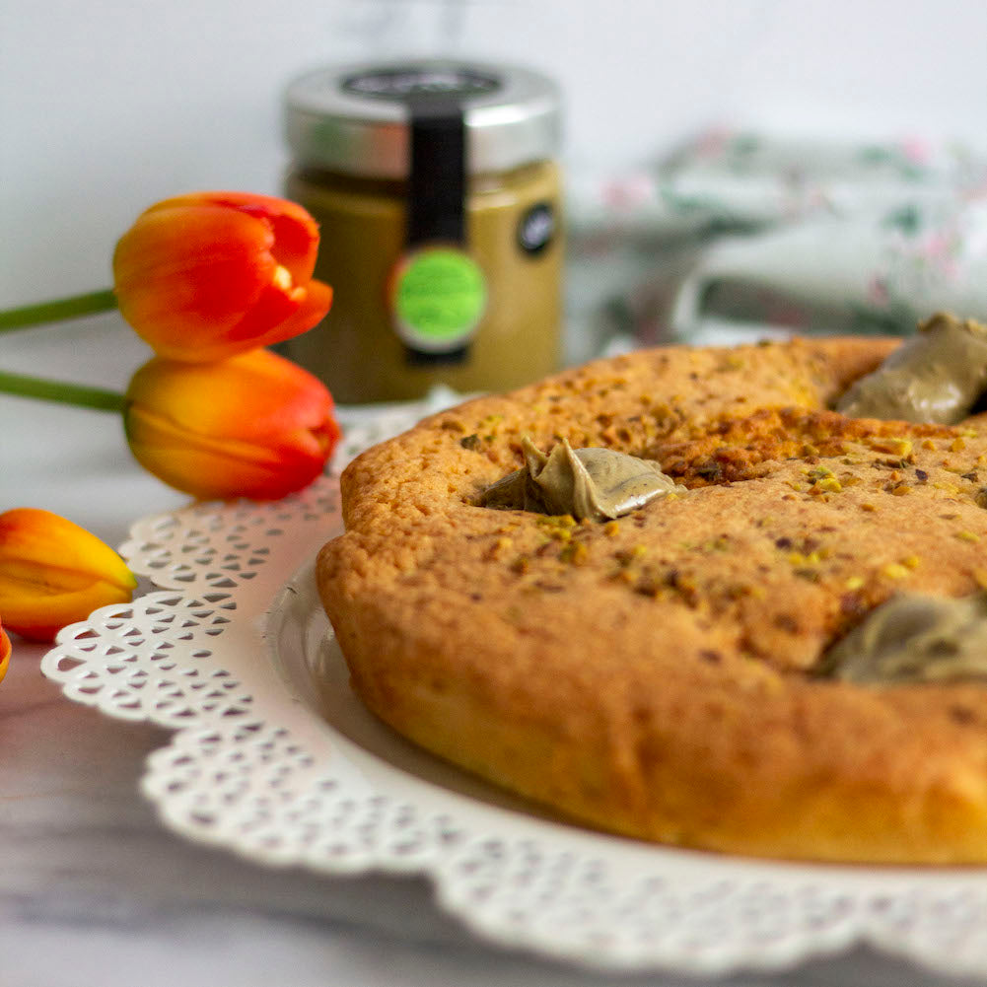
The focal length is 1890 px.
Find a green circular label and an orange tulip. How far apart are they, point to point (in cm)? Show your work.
Green circular label: pixel (438, 299), depth ≈ 49.9 cm
Orange tulip: pixel (218, 274), depth ≈ 39.9 cm
Gap across the image ≈ 4.4 cm
Depth gap = 49.9 - 39.9 = 10.0 cm
Straight-line distance = sqrt(gap across the image^2 + depth gap^2) = sqrt(4.4^2 + 10.0^2) = 10.9 cm
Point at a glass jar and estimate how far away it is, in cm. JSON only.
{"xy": [429, 224], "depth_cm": 49.0}
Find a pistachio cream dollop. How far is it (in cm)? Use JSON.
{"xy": [581, 483], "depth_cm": 36.9}
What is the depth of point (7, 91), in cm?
57.4
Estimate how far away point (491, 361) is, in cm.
51.8
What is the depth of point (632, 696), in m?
0.32
